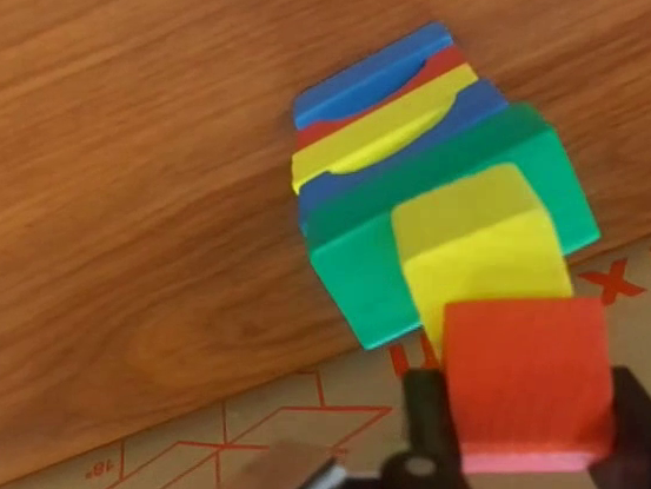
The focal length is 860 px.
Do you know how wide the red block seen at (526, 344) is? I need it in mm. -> Around 30 mm
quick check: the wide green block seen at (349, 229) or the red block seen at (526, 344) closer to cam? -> The red block
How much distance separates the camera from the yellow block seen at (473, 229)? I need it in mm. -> Around 168 mm
